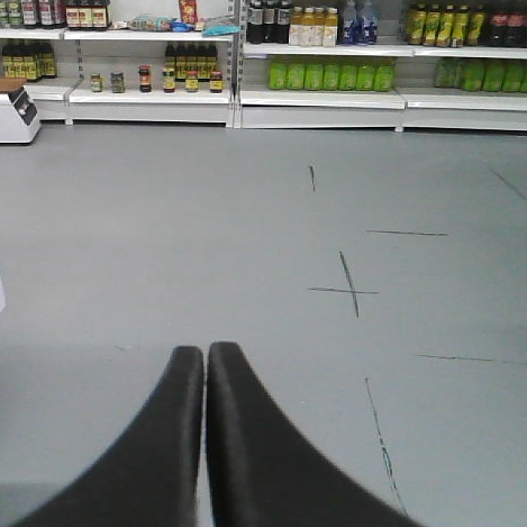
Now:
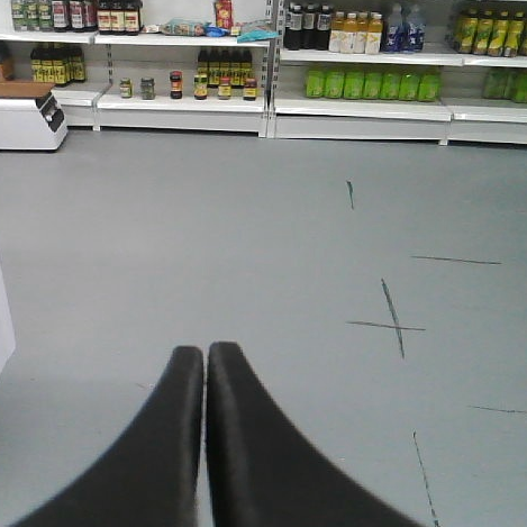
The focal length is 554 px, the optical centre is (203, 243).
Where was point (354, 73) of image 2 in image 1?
[314, 65]
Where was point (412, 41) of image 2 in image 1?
[366, 33]
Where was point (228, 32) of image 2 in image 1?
[193, 27]
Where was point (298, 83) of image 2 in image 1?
[261, 76]
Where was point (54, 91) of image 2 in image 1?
[26, 86]
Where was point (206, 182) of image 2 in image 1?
[176, 170]
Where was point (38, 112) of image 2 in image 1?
[12, 106]
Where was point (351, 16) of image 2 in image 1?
[308, 10]
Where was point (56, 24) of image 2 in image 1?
[26, 21]
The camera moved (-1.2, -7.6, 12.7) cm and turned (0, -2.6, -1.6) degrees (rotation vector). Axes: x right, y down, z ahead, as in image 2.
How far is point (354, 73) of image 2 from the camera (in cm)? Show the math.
Same point in image 1: (314, 65)
Lens distortion: small
Without the rotation = (314, 65) rotated by (0, 2.6, 1.6) degrees = (345, 67)
Parallax in x = 345 − 354 = -9 px, too small to triangulate
Estimated depth ≈ 299.4 cm
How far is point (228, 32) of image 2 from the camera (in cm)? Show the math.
Same point in image 1: (193, 27)
Lens distortion: small
Without the rotation = (193, 27) rotated by (0, 2.6, 1.6) degrees = (224, 27)
Parallax in y = 27 − 32 = -5 px, too small to triangulate
Estimated depth ≈ 294.7 cm
